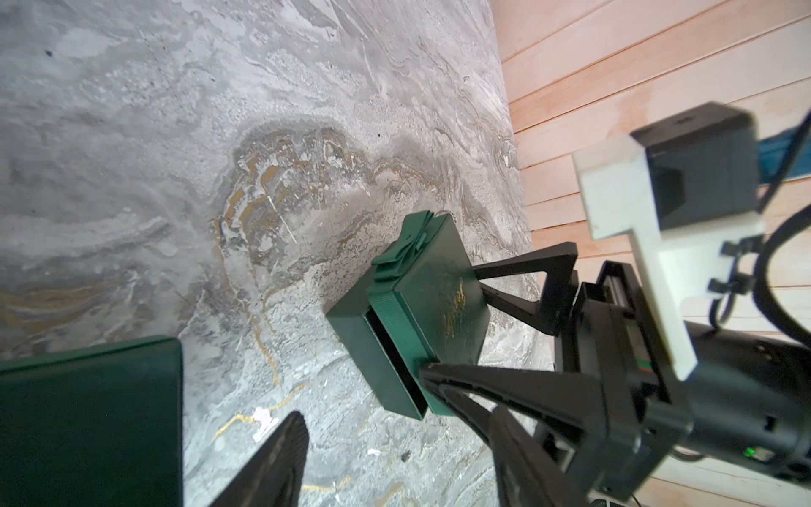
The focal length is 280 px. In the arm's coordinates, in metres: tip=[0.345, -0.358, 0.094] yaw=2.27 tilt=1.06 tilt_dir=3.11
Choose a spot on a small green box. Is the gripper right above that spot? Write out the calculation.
Small green box: at (412, 315)
Spot straight below the gripper: (282, 391)
Offset right in the image: about 0.028 m
Offset up in the image: about 0.034 m
Image right, in the arm's axes = (cos(yaw), sin(yaw)) = (cos(2.27), sin(2.27)) = (-0.644, 0.765)
Image up, in the arm's axes = (-sin(yaw), cos(yaw)) = (-0.765, -0.644)
Move = offset right * image right + offset up * image up = 0.028 * (-0.644, 0.765) + 0.034 * (-0.765, -0.644) = (-0.044, 0.000) m
Target = tip + move = (0.345, -0.358) + (-0.044, 0.000) = (0.301, -0.358) m
Length of the move = sqrt((-0.044)^2 + 0.000^2) = 0.044 m
Lined up (within 0.02 m)? 0.044 >= 0.02, so no
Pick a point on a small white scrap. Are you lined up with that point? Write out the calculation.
Small white scrap: at (263, 418)
Spot straight below the gripper: (282, 391)
Offset right in the image: about -0.008 m
Offset up in the image: about -0.010 m
Image right, in the arm's axes = (cos(yaw), sin(yaw)) = (cos(2.27), sin(2.27)) = (-0.644, 0.765)
Image up, in the arm's axes = (-sin(yaw), cos(yaw)) = (-0.765, -0.644)
Move = offset right * image right + offset up * image up = -0.008 * (-0.644, 0.765) + (-0.010) * (-0.765, -0.644) = (0.013, 0.000) m
Target = tip + move = (0.345, -0.358) + (0.013, 0.000) = (0.358, -0.358) m
Length of the move = sqrt(0.013^2 + 0.000^2) = 0.013 m
Lined up (within 0.02 m)? 0.013 < 0.02, so yes
